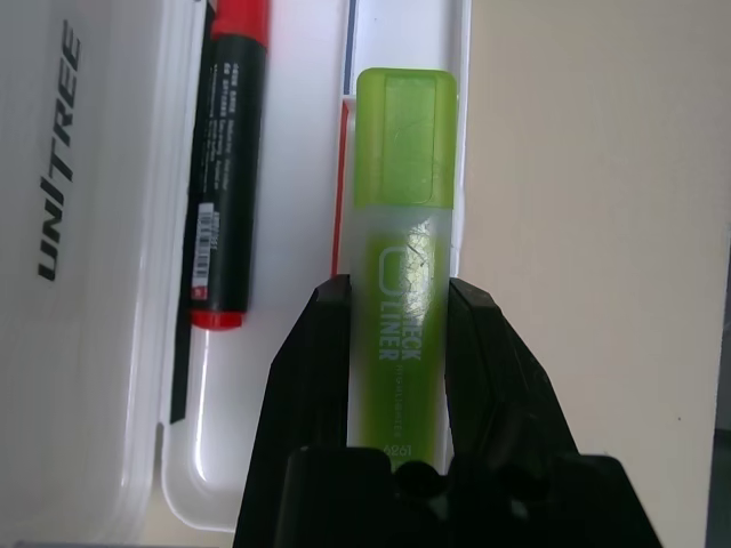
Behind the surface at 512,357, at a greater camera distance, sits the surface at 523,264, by 2.3 inches.
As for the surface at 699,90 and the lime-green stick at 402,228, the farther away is the surface at 699,90.
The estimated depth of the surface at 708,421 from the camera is 5.3 inches.
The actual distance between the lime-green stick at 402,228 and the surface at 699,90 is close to 4.5 inches.
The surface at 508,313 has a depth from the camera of 5.7 inches.
